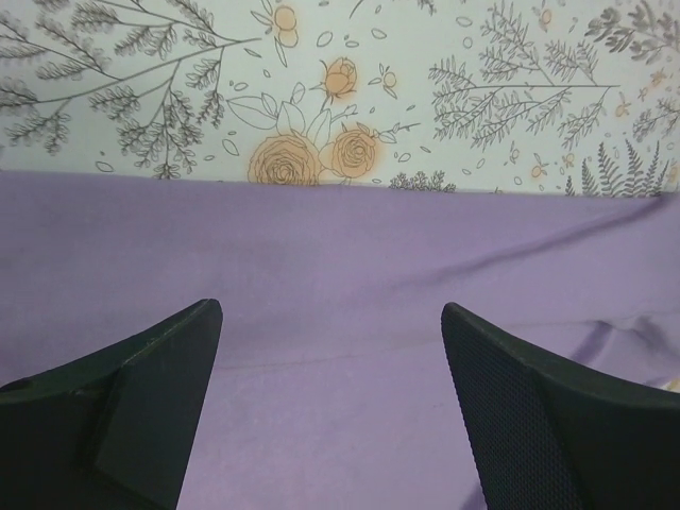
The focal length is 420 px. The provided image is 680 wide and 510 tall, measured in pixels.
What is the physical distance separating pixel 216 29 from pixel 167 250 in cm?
10.4

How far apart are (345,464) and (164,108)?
26.5cm

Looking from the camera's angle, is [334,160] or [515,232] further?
[515,232]

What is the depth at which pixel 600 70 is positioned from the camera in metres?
0.286

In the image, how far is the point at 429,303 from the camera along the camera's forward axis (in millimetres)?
288

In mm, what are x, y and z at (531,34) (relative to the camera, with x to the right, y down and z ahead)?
(123, -138, 253)

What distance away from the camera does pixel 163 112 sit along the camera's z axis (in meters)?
0.185

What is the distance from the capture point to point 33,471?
0.060 metres

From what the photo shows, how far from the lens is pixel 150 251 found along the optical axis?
0.202 metres

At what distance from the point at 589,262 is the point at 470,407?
0.959 feet

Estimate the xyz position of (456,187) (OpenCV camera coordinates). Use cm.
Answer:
(8.0, -4.6, 26.7)

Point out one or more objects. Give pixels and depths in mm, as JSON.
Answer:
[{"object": "purple cloth", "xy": [340, 276], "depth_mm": 251}]

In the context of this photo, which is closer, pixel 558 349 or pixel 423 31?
pixel 423 31

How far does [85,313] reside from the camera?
198 millimetres

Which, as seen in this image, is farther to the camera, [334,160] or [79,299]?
[334,160]

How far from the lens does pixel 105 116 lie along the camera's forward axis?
0.176 meters

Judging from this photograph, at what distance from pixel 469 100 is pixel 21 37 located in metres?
0.221

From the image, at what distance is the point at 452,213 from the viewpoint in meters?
0.272
